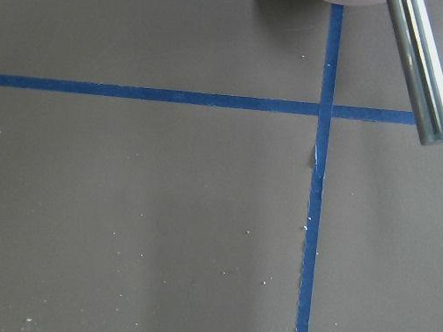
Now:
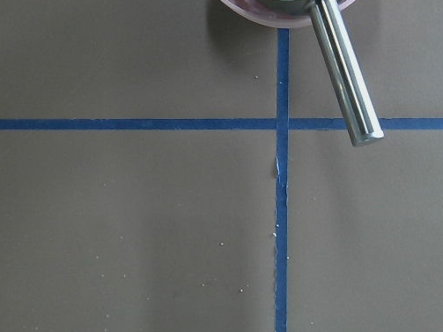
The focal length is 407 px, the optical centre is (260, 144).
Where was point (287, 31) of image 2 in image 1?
[342, 9]
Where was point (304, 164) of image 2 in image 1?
[345, 156]
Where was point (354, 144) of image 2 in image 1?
[423, 143]
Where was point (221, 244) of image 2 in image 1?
[247, 232]
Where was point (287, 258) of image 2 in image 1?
[316, 254]
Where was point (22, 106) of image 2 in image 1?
[46, 64]
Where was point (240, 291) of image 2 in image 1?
[263, 283]
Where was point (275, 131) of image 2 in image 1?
[316, 118]
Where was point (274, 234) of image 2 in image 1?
[305, 227]
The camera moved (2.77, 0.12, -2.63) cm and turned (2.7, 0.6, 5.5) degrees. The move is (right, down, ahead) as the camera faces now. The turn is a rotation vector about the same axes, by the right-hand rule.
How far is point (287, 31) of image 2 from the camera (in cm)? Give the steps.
Match in image 1: (342, 9)
Lens distortion: small
With the camera's turn undone = (342, 9) rotated by (-2.7, -0.6, -5.5) degrees = (324, 23)
Parallax in x = 324 - 287 = 37 px
Pixels from centre = 324 - 260 = 64 px
Depth = (focal length * move right - pixels from centre * move ahead) / parallax = (407 * 2.77 - 64 * (-2.63)) / 37 = (1127.39 - (-168.32)) / 37 = 1295.71 / 37 = 35.0 cm
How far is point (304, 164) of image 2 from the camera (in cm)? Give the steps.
Match in image 1: (345, 156)
Lens distortion: small
With the camera's turn undone = (345, 156) rotated by (-2.7, -0.6, -5.5) degrees = (342, 167)
Parallax in x = 342 - 304 = 38 px
Pixels from centre = 342 - 260 = 82 px
Depth = (focal length * move right - pixels from centre * move ahead) / parallax = (407 * 2.77 - 82 * (-2.63)) / 38 = (1127.39 - (-215.66)) / 38 = 1343.05 / 38 = 35.3 cm
